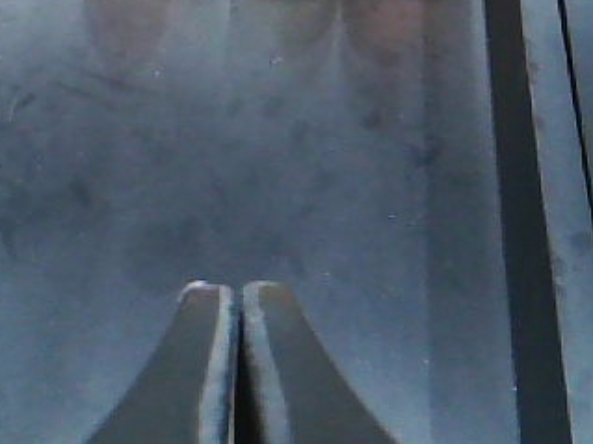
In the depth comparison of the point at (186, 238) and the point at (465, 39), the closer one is the point at (186, 238).
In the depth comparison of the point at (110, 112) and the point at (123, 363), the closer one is the point at (123, 363).
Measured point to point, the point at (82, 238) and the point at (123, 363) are 8.2 cm apart.
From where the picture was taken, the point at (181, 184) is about 56.2 cm away.
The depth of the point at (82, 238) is 53.6 cm.
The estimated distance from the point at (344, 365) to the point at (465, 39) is 26.4 cm.
